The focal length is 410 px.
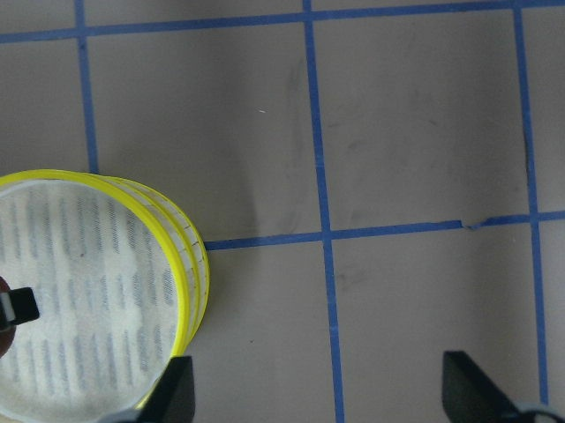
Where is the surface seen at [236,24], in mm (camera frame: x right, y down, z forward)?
(-55, -199, 438)

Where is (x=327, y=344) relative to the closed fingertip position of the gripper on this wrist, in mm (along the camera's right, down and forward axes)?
(34, 90, 293)

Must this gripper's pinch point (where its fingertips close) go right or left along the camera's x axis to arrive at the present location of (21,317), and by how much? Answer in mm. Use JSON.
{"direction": "left", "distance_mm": 174}

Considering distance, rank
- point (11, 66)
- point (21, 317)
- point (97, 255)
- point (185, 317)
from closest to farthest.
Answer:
point (21, 317) → point (185, 317) → point (97, 255) → point (11, 66)

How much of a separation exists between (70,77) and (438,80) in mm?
397

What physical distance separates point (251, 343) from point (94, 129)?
28.6 cm

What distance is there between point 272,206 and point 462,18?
296mm

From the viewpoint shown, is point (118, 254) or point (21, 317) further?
point (118, 254)

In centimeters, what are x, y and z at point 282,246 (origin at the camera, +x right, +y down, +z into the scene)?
(-0.5, 4.1, 44.7)

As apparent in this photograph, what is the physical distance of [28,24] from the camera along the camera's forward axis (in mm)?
427

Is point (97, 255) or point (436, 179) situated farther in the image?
point (436, 179)

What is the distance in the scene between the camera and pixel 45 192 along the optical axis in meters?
0.350

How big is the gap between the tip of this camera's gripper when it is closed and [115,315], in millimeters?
256

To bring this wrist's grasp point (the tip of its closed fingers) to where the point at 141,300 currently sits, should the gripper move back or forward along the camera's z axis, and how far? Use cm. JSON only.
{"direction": "forward", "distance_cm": 19.6}

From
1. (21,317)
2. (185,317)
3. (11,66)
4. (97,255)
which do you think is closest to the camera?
(21,317)

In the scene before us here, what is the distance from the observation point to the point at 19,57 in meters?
0.428

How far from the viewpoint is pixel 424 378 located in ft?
1.506

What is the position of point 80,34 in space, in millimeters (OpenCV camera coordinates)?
(-219, -185, 430)

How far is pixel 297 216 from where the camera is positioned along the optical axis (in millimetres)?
447

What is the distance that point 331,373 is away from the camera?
454 millimetres

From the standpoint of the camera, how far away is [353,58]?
0.445 metres

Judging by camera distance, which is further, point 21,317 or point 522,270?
point 522,270

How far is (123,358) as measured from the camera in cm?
35.7

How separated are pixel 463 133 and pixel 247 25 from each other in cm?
26.5

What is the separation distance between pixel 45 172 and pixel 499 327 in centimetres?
48.1

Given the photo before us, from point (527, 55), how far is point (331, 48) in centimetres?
22.1

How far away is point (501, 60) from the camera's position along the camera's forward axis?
0.453m
